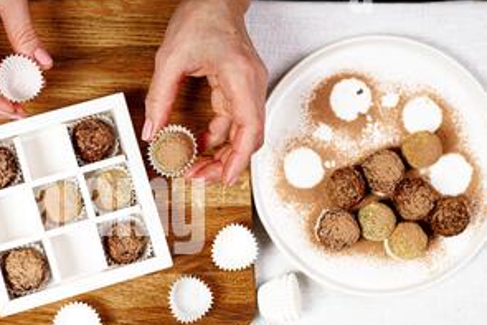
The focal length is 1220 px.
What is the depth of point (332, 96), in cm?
101.9
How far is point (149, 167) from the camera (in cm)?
101.6
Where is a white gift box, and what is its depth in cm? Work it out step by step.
Location: (25, 213)
Endpoints: (27, 119), (89, 291)
Size in the image = sqrt((89 - 27)**2 + (291 - 119)**2) = 183 px
Actual size ~ 14.9 cm
Distance = focal length * actual size / size in the image = 1220 * 14.9 / 183 = 99.3 cm
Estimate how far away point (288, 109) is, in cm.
101.9
